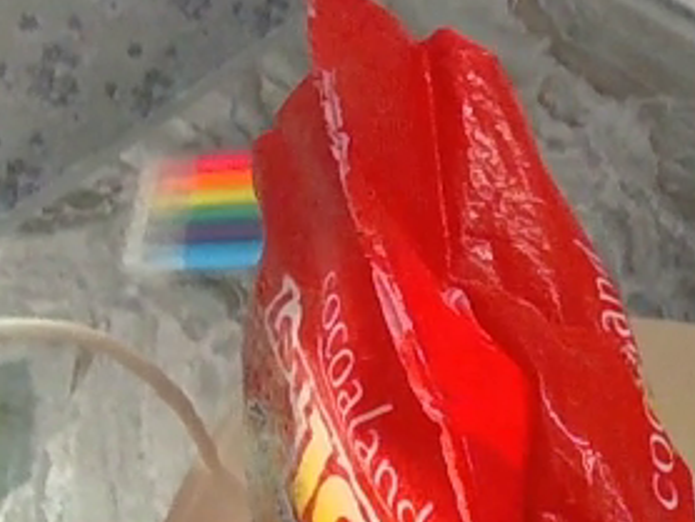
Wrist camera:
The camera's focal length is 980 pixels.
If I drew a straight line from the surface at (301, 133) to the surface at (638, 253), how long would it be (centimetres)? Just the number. 47.6
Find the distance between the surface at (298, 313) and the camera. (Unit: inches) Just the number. 5.0
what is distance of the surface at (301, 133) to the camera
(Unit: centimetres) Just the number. 13.4
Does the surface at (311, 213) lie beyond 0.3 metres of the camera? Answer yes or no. no
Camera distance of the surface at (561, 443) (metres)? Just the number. 0.102
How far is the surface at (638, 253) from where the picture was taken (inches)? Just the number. 22.6
